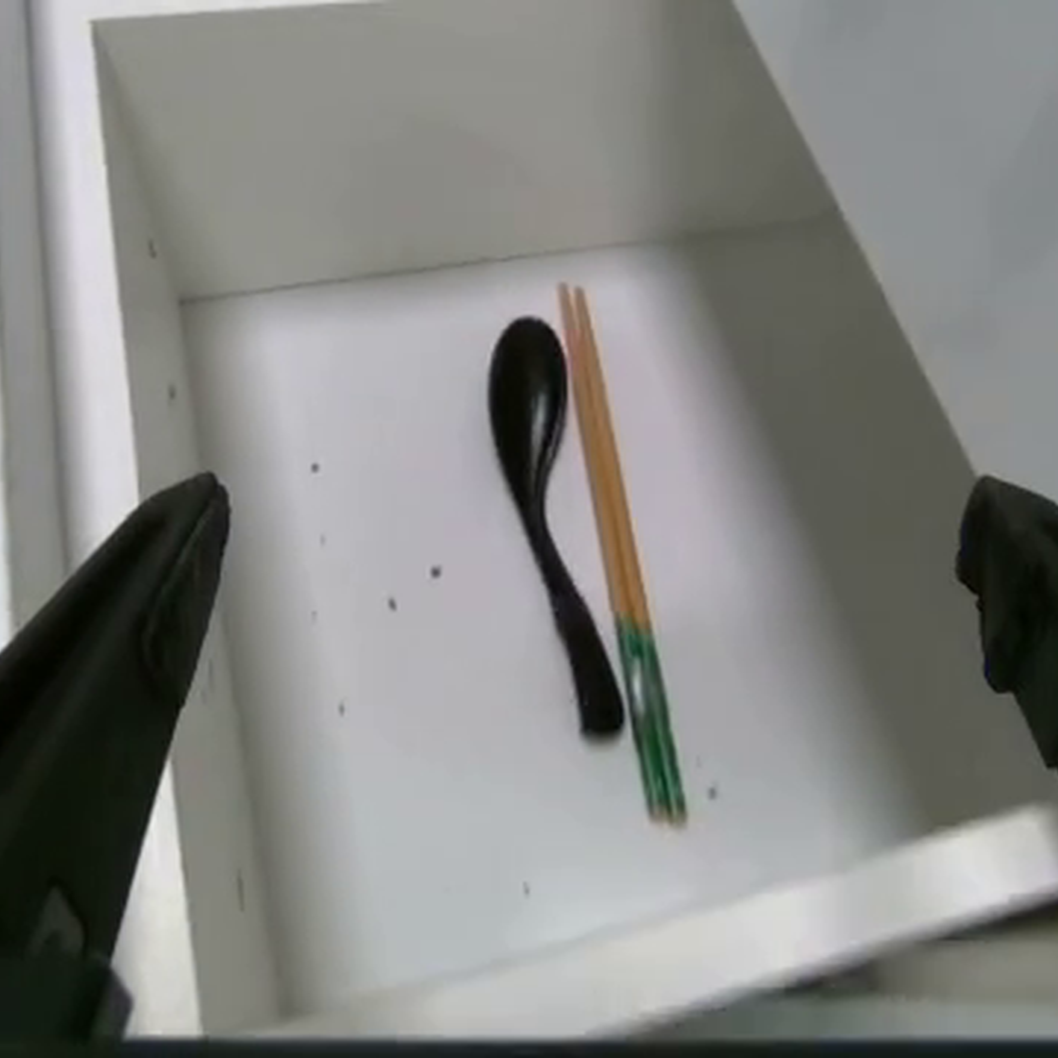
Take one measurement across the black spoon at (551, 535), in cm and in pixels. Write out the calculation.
True size ≈ 15.6 cm
Endpoints: (516, 322), (585, 737)
Apparent size = √((585 − 516)² + (737 − 322)²) = 421 px
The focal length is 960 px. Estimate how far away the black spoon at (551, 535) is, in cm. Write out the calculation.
Distance = focal length × true size ÷ apparent size = 960 × 15.6 ÷ 421 = 35.6 cm
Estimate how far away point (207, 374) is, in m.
0.382
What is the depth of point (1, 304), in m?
0.206
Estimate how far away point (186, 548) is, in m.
0.109
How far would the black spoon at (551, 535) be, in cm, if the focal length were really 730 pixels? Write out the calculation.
Distance = focal length × true size ÷ apparent size = 730 × 15.6 ÷ 421 = 27.0 cm
